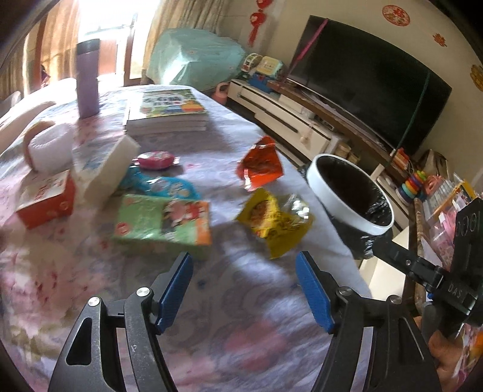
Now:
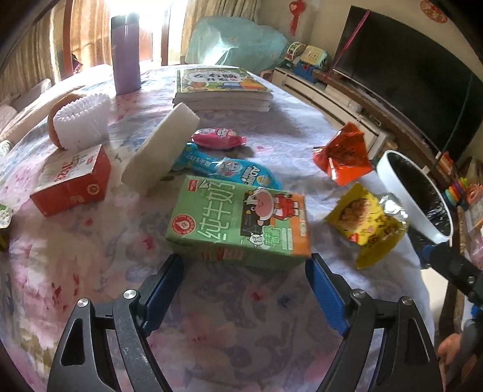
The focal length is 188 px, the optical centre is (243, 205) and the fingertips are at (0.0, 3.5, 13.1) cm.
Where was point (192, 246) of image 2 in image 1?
[130, 244]
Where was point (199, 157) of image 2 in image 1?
[139, 177]
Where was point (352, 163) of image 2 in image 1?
[264, 171]
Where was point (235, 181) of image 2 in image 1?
[161, 195]
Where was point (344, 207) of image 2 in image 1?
[251, 209]
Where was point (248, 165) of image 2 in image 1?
[175, 181]
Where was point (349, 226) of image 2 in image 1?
[256, 224]
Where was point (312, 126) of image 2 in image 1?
[242, 140]
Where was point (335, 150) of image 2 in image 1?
[251, 161]
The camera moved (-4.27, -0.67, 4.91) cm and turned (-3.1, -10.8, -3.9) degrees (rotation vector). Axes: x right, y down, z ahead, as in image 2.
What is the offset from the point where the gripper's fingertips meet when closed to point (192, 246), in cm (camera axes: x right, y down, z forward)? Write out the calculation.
Match in image 1: (130, 244)
Lens distortion: too large to triangulate
Depth ≈ 10.8 cm
Right of the camera ≈ -3.1 cm
Down from the camera ≈ 2.5 cm
Offset = (right, down, depth) - fingertips = (-3.1, 2.5, 10.8) - (0.0, 3.5, 13.1) = (-3.1, -1.0, -2.3) cm
Would closing now pinch that exact spot? maybe
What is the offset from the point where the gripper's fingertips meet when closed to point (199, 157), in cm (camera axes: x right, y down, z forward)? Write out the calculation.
Match in image 1: (139, 177)
Lens distortion: too large to triangulate
Depth ≈ 17.4 cm
Right of the camera ≈ -4.3 cm
Down from the camera ≈ -4.6 cm
Offset = (right, down, depth) - fingertips = (-4.3, -4.6, 17.4) - (0.0, 3.5, 13.1) = (-4.3, -8.1, 4.3) cm
Would closing now pinch that exact spot? no
